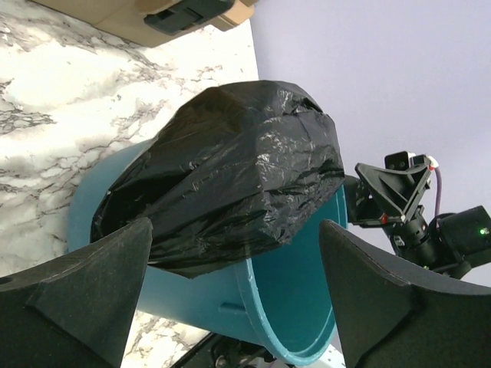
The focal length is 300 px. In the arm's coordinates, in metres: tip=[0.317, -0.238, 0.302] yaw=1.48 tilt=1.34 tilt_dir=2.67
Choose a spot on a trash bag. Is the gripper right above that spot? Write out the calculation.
Trash bag: at (244, 162)
Where the gripper would land: (172, 231)
Gap right in the picture ≈ 0.025 m
Gap up in the picture ≈ 0.042 m
Picture right, in the arm's axes = (cos(yaw), sin(yaw)) = (cos(1.48), sin(1.48)) = (0.091, 0.996)
Picture up, in the arm's axes = (-sin(yaw), cos(yaw)) = (-0.996, 0.091)
Move = gap right × picture right + gap up × picture up = 0.025 × (0.091, 0.996) + 0.042 × (-0.996, 0.091) = (-0.040, 0.029) m
Goal = tip + move = (0.317, -0.238) + (-0.040, 0.029) = (0.277, -0.209) m
Distance to move = √((-0.040)² + 0.029²) = 0.049 m
Lined up (within 0.02 m)? 0.049 ≥ 0.02, so no
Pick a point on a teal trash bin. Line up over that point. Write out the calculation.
Teal trash bin: at (268, 300)
Where the gripper would land: (172, 231)
Gap right in the picture ≈ 0.209 m
Gap up in the picture ≈ -0.059 m
Picture right, in the arm's axes = (cos(yaw), sin(yaw)) = (cos(1.48), sin(1.48)) = (0.091, 0.996)
Picture up, in the arm's axes = (-sin(yaw), cos(yaw)) = (-0.996, 0.091)
Move = gap right × picture right + gap up × picture up = 0.209 × (0.091, 0.996) + (-0.059) × (-0.996, 0.091) = (0.078, 0.203) m
Goal = tip + move = (0.317, -0.238) + (0.078, 0.203) = (0.395, -0.035) m
Distance to move = √(0.078² + 0.203²) = 0.217 m
Already lined up (within 0.02 m)? 0.217 ≥ 0.02, so no
